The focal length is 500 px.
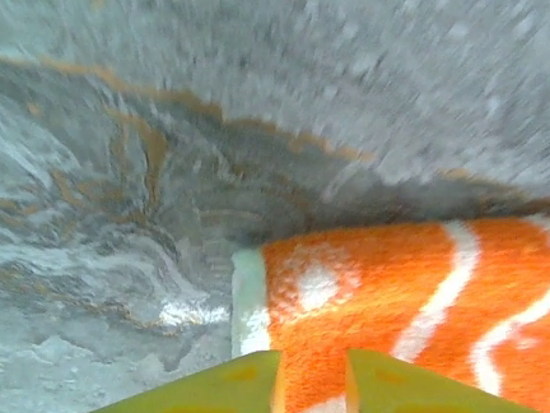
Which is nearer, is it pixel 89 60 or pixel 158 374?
pixel 89 60

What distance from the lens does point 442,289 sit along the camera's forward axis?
0.115m

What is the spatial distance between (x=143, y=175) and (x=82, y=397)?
60 millimetres

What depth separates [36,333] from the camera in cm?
12.1

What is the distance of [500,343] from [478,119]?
0.058m

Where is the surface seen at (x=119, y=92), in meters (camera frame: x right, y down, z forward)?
(-0.032, -0.024, 0.104)

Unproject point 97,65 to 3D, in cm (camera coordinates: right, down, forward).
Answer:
(-3.6, -2.9, 10.2)

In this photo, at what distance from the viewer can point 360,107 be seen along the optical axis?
110mm

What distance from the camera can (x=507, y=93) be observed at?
112 mm

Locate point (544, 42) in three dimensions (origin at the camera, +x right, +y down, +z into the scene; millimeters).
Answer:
(62, -37, 109)

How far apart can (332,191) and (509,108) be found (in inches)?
1.82

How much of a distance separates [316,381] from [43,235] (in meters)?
0.071

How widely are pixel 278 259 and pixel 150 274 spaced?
1.20 inches

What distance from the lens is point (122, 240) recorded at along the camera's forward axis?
0.116 m

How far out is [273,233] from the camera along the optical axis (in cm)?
11.8

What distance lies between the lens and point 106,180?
0.362 feet

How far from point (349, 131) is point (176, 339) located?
0.066m

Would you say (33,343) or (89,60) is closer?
(89,60)

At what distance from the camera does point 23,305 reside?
119 millimetres

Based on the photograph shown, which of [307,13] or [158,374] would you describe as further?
[158,374]

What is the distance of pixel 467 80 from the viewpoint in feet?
0.361
